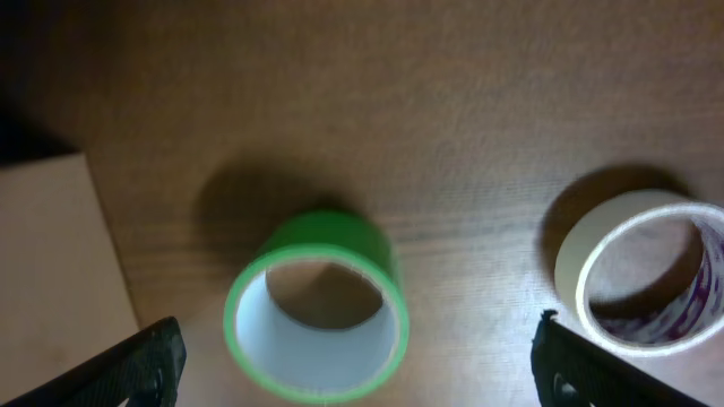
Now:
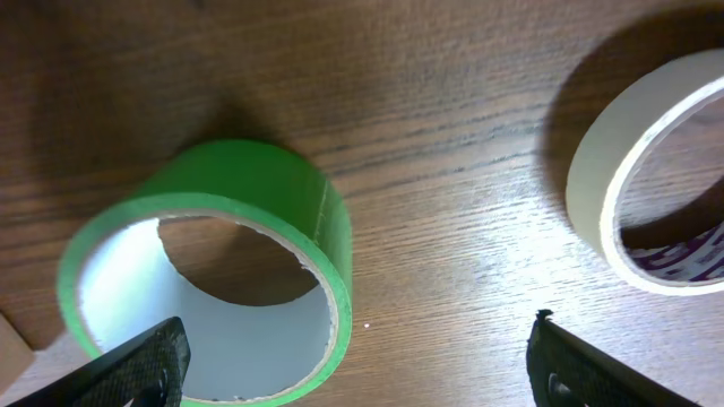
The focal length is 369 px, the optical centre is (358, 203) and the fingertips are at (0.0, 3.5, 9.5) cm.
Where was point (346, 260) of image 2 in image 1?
[403, 293]
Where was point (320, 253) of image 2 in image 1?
[390, 281]
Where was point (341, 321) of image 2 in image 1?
[400, 335]
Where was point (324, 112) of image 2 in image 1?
[396, 201]
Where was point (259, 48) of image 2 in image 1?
[362, 158]
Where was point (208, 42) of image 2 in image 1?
[331, 152]
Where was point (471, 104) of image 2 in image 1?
[493, 207]
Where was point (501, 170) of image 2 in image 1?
[511, 252]
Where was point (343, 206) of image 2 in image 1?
[400, 263]
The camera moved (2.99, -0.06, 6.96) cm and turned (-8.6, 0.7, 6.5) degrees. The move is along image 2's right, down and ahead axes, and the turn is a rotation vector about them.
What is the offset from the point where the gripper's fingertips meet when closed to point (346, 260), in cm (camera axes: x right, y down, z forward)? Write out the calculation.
Same point in image 1: (403, 293)
Lens distortion: small
Corrected for the turn = (403, 293) rotated by (8.6, -0.7, -6.5) degrees = (404, 231)
Shift in x = 404 - 346 = 58 px
Pixels from centre = 404 - 358 = 46 px
Depth = (focal length · move right - pixels from centre · move ahead) / shift = (369 · 2.99 - 46 · 6.96) / 58 = (1103.31 - 320.16) / 58 = 783.15 / 58 = 13.5 cm
Right of the camera = (x - centre x) · depth / focal length = (346 - 358) · 13.5 / 369 = -0.4 cm
Down from the camera = (y - centre y) · depth / focal length = (260 - 203) · 13.5 / 369 = 2.1 cm
Offset = (right, down, depth) - fingertips = (-0.4, 2.1, 13.5) - (0.0, 3.5, 9.5) = (-0.4, -1.4, 4.0) cm
If I closed now, would that point be between the fingertips? no
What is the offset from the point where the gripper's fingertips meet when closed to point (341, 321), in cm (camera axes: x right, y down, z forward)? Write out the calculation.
Same point in image 1: (400, 335)
Lens distortion: small
Corrected for the turn = (400, 335) rotated by (8.6, -0.7, -6.5) degrees = (405, 270)
Shift in x = 405 - 341 = 64 px
Pixels from centre = 405 - 358 = 47 px
Depth = (focal length · move right - pixels from centre · move ahead) / shift = (369 · 2.99 - 47 · 6.96) / 64 = (1103.31 - 327.12) / 64 = 776.19 / 64 = 12.1 cm
Right of the camera = (x - centre x) · depth / focal length = (341 - 358) · 12.1 / 369 = -0.6 cm
Down from the camera = (y - centre y) · depth / focal length = (321 - 203) · 12.1 / 369 = 3.9 cm
Offset = (right, down, depth) - fingertips = (-0.6, 3.9, 12.1) - (0.0, 3.5, 9.5) = (-0.6, 0.4, 2.6) cm
If I closed now, would that point be between the fingertips? no
